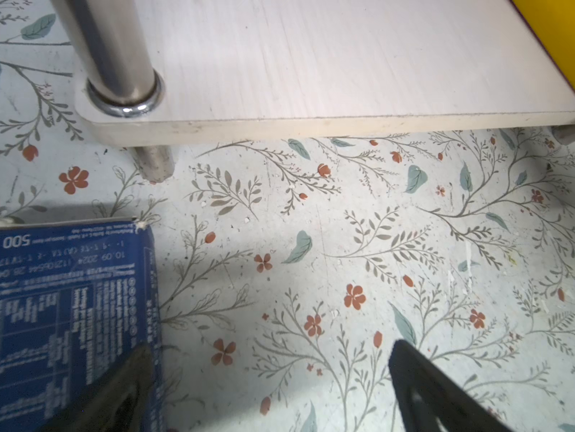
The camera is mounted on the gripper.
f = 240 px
does the narrow blue cardboard box near (49, 306) sit further than 5.9 centimetres away from the lens
Return a boolean.
Answer: true
does the point at (555, 310) sit further than 50 centimetres away from the lens
Return a boolean.
Answer: false
does the point at (429, 294) sit further than 9 centimetres away from the lens
Return a boolean.
Answer: true
